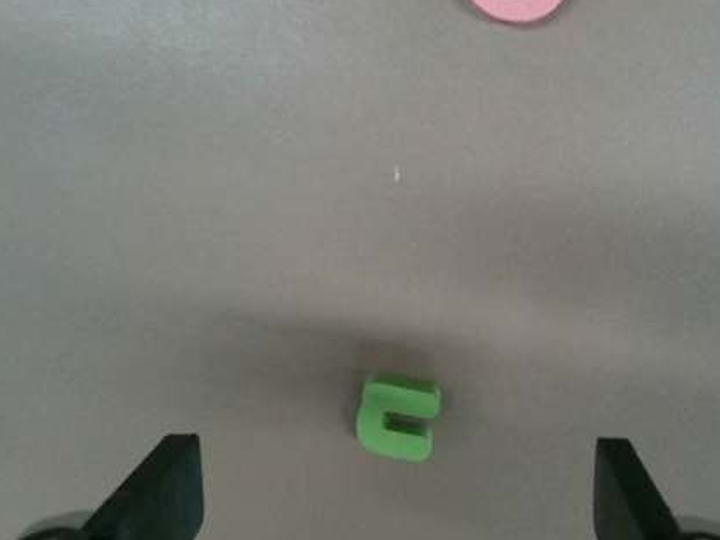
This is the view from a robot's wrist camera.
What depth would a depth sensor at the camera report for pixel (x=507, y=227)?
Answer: 202 millimeters
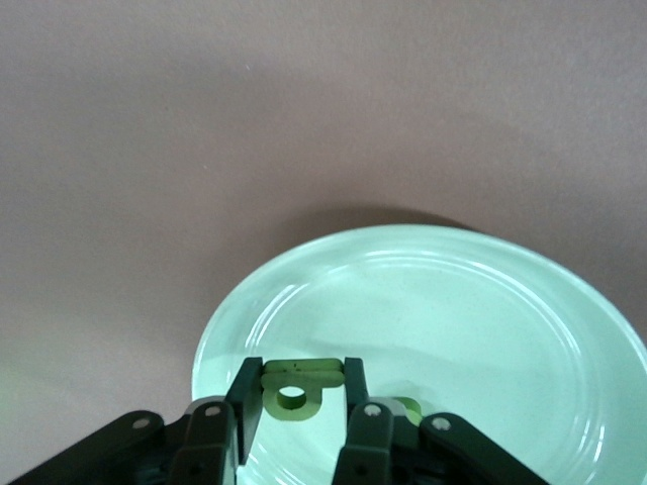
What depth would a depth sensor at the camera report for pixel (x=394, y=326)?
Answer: 178 millimeters
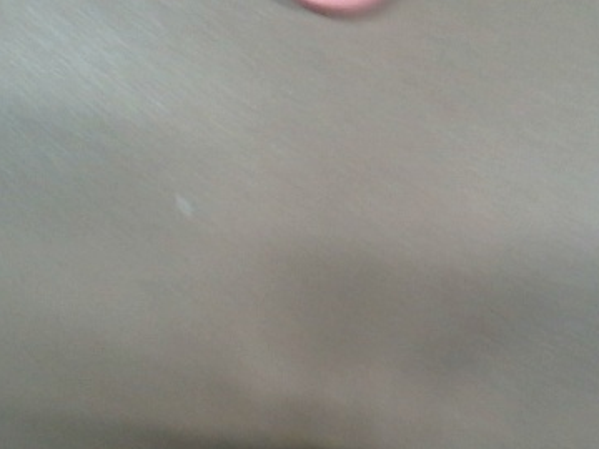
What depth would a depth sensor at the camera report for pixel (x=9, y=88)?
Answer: 161 millimeters
